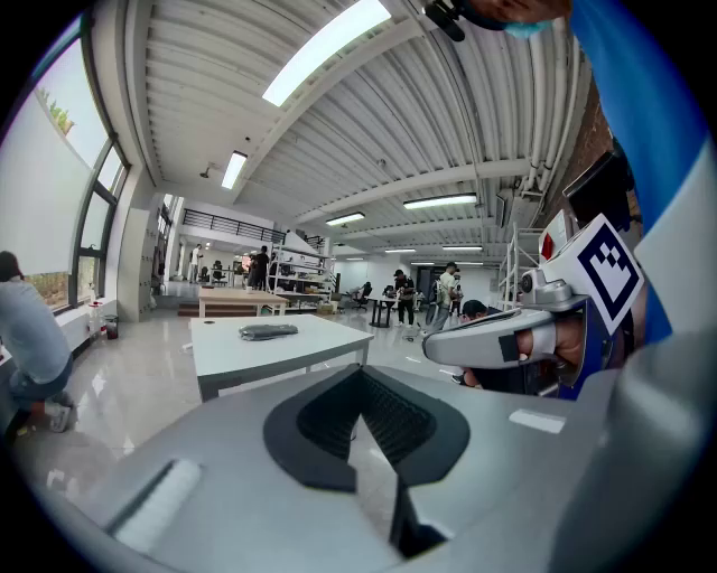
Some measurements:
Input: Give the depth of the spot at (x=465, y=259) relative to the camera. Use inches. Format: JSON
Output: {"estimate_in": 208.6}
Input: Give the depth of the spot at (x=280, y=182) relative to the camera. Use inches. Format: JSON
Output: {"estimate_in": 117.6}
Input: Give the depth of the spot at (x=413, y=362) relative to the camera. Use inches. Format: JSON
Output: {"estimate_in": 95.0}
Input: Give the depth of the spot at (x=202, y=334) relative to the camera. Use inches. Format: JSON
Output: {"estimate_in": 21.1}
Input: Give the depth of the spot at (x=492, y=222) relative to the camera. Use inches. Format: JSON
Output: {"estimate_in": 122.8}
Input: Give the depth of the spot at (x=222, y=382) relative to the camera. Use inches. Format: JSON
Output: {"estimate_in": 13.5}
